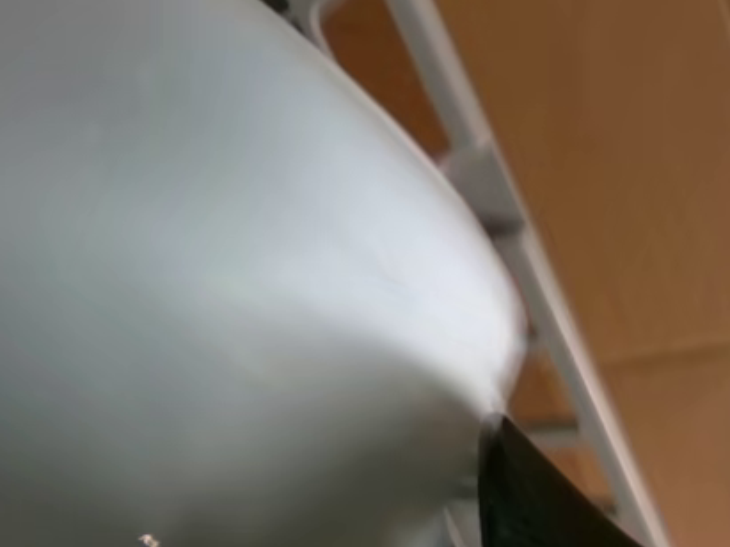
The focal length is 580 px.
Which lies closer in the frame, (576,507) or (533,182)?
(576,507)

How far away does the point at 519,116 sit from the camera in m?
0.349

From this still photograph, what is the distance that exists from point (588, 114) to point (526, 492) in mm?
304

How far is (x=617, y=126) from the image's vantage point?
0.323 metres

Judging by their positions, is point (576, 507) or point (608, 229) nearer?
point (576, 507)

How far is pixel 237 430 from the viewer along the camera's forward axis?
0.289 ft

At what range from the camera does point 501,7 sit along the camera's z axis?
33.4 centimetres

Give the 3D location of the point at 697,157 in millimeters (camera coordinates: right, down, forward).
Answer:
(180, -63, 306)

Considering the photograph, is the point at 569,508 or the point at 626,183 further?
the point at 626,183

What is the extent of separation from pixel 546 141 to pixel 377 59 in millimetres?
113

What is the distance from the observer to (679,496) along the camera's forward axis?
37.9 cm

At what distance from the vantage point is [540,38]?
0.328 metres

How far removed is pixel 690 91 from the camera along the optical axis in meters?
0.297

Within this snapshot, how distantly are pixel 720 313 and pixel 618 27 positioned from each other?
0.561 feet

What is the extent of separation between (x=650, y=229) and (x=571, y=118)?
0.080m

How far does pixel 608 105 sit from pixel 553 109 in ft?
0.101

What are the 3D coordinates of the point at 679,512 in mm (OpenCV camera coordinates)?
(209, 158, 383)

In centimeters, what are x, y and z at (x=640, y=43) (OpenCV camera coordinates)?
(14.8, -12.4, 30.2)

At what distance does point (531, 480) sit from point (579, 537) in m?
0.012

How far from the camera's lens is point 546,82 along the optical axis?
1.097 ft

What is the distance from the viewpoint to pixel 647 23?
0.297 meters
